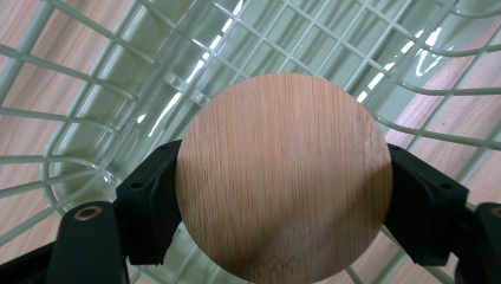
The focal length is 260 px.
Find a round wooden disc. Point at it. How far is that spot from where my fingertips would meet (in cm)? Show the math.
Where the fingertips would meet: at (272, 159), depth ≈ 11.4 cm
Round wooden disc: at (284, 174), depth ≈ 7.0 cm
Ahead = object depth - fingertip depth = 7.0 - 11.4 = -4.4 cm
Right of the fingertips ≈ 0.0 cm
Down from the fingertips ≈ 0.1 cm
Straight-line distance = √(ahead² + right² + down²) = √((-4.4)² + 0.0² + 0.1²) = 4.4 cm
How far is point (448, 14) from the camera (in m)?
0.19
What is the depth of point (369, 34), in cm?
20.1
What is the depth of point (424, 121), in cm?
21.8
